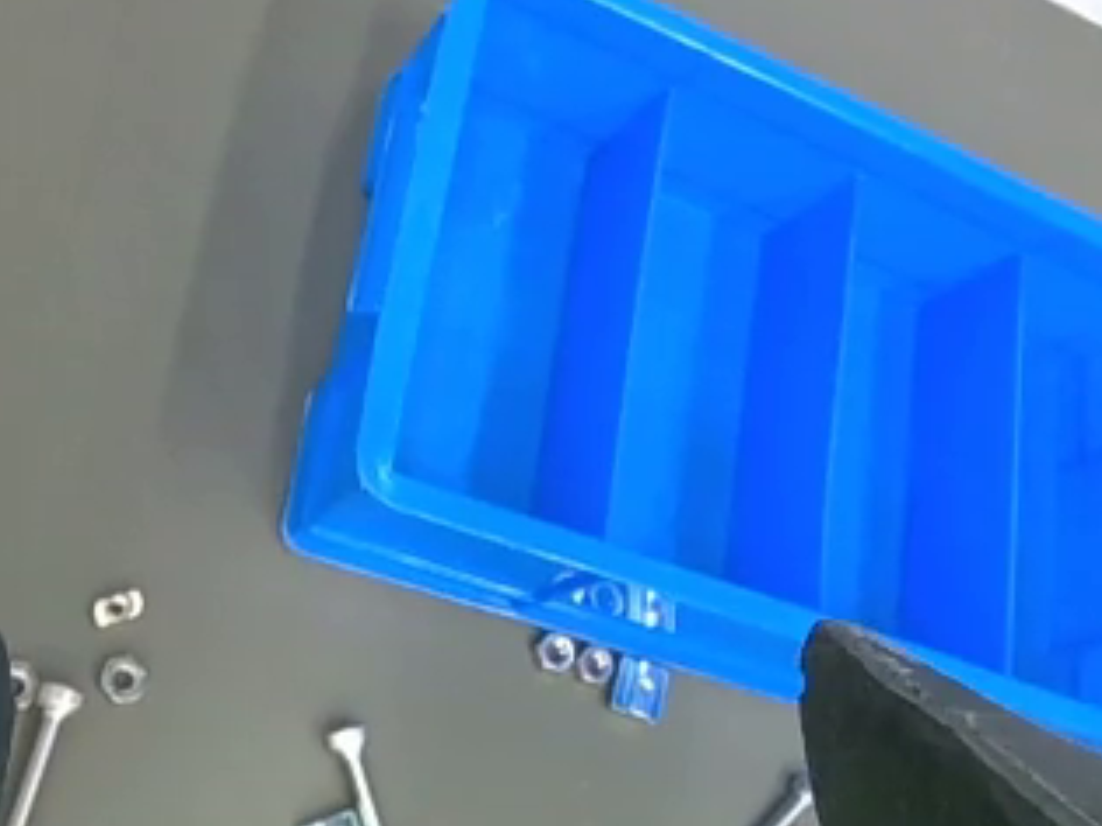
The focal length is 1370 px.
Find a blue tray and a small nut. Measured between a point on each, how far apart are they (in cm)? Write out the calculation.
Blue tray: at (711, 358), depth ≈ 52.6 cm
Small nut: at (120, 673), depth ≈ 41.5 cm
Difference across the image ≈ 23.1 cm
Depth difference = 52.6 − 41.5 = 11.1 cm
Straight-line distance = √(difference across the image² + depth difference²) = √(23.1² + 11.1²) = 25.6 cm
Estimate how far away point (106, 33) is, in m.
0.468
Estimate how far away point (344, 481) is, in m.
0.387
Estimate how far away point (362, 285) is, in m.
0.435
